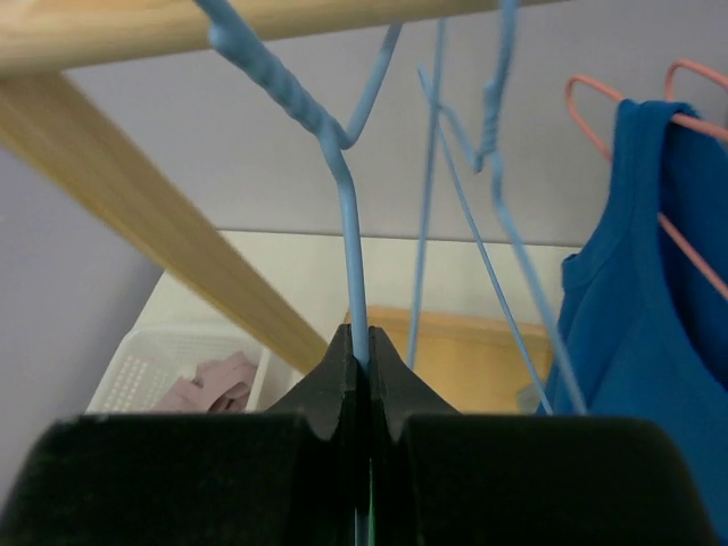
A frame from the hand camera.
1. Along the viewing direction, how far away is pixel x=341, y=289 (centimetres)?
About 75.7 cm.
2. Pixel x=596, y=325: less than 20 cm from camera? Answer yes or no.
no
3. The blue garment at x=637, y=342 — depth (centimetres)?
32.0 cm, roughly.
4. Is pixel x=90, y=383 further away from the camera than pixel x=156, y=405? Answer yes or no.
yes
